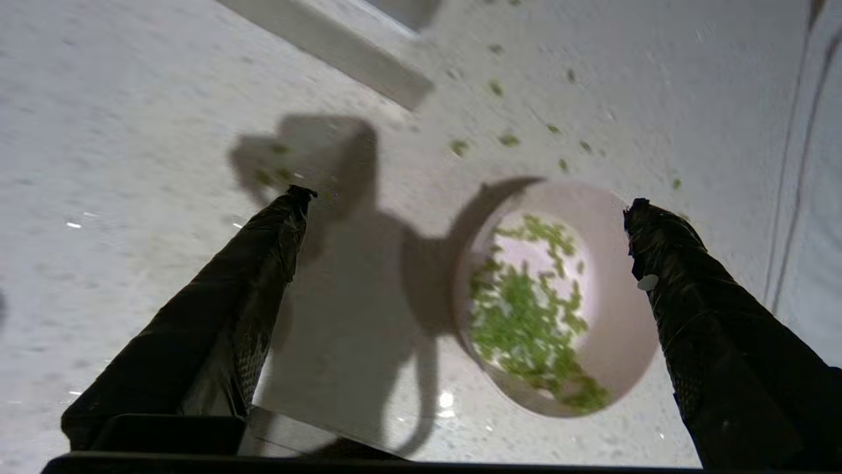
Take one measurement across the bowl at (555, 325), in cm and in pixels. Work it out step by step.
Actual size ≈ 12.4 cm
Endpoints: (523, 188), (577, 415)
Size in pixels = sqrt((577 - 523)^2 + (415 - 188)^2) = 233 px
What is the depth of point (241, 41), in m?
0.216
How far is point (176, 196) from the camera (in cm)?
20.3
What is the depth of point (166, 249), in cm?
20.1
